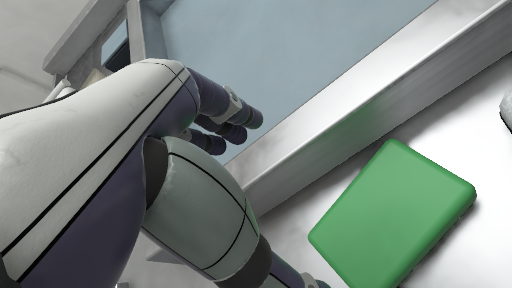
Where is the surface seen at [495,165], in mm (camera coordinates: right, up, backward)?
(212, -19, -273)

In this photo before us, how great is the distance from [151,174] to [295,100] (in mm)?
373

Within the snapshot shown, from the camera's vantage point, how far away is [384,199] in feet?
0.951

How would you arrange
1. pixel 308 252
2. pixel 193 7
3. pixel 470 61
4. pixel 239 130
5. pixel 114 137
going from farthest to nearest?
pixel 193 7
pixel 308 252
pixel 470 61
pixel 239 130
pixel 114 137

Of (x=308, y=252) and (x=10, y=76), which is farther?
(x=10, y=76)

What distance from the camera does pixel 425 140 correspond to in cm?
31.6

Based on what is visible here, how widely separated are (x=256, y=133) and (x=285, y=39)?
0.541ft

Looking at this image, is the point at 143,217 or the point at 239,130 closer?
the point at 143,217

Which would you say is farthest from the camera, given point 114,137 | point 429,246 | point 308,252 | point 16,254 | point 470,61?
point 308,252

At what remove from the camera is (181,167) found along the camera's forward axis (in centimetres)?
8.2

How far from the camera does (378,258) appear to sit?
0.275 metres

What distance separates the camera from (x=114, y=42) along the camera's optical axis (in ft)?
2.800

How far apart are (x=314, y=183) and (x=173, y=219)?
12.22 inches

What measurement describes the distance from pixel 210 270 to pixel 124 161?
0.145ft

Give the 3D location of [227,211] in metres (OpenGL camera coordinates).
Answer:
(-0.008, -0.019, -0.088)

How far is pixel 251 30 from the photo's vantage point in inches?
22.18

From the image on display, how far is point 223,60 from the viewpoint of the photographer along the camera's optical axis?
58.3 cm

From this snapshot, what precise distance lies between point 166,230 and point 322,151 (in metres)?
0.265

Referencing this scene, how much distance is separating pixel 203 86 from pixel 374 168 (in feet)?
0.738

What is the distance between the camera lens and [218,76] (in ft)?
1.881

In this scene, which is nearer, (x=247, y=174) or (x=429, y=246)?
(x=429, y=246)

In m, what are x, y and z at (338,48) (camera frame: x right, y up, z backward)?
(0.113, 0.131, -0.423)

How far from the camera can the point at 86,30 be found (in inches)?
44.29
